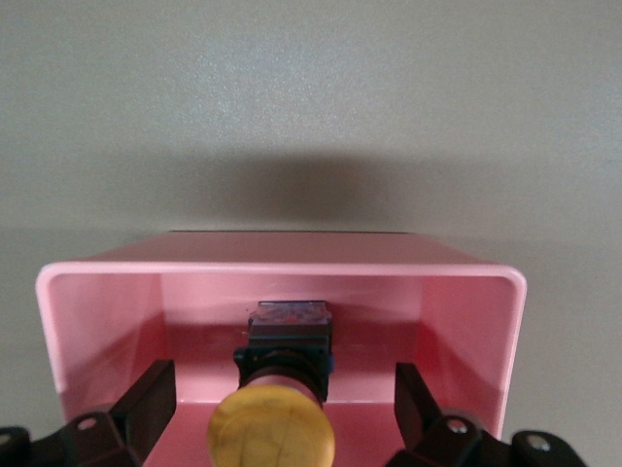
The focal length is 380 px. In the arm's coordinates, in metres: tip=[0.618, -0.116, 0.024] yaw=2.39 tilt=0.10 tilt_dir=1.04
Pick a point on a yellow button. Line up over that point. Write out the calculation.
Yellow button: at (272, 432)
Where the gripper would land: (290, 343)
Gap right in the picture ≈ -0.002 m
Gap up in the picture ≈ 0.016 m, after correcting for the viewing angle (in raw pixels, the point is below the landing spot)
Picture right, in the arm's axes = (cos(yaw), sin(yaw)) = (cos(2.39), sin(2.39)) = (-0.731, 0.683)
Picture up, in the arm's axes = (-sin(yaw), cos(yaw)) = (-0.683, -0.731)
Move = gap right × picture right + gap up × picture up = -0.002 × (-0.731, 0.683) + 0.016 × (-0.683, -0.731) = (-0.009, -0.013) m
Target = tip + move = (0.618, -0.116) + (-0.009, -0.013) = (0.609, -0.129) m
Distance to move = √((-0.009)² + (-0.013)²) = 0.016 m
Lined up before the move (within 0.02 m)? 0.016 < 0.02, so yes
